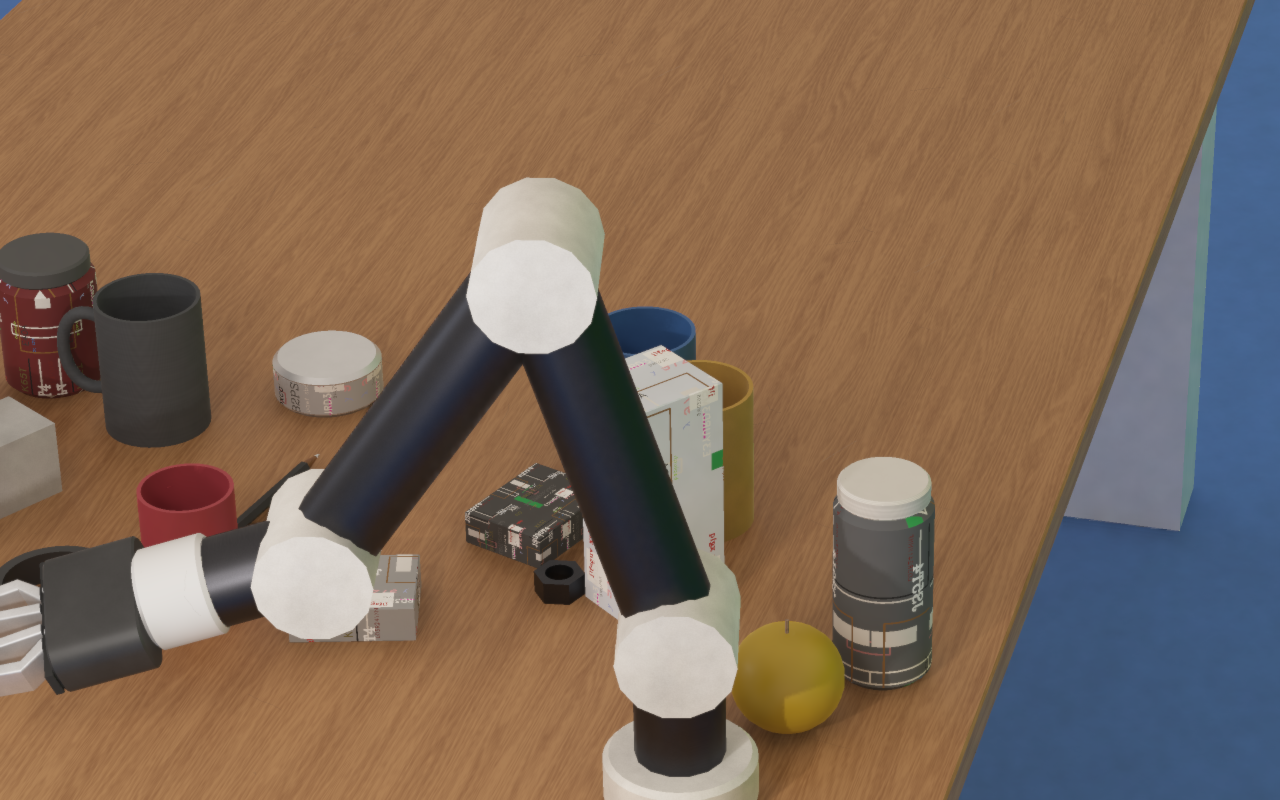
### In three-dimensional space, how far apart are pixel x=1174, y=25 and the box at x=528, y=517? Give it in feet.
3.6 feet

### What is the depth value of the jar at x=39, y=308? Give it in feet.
9.4 feet

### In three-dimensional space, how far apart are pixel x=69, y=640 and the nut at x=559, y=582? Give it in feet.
1.3 feet

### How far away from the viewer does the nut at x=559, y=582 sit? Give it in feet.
8.6 feet

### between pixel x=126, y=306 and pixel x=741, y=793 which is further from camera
pixel x=126, y=306

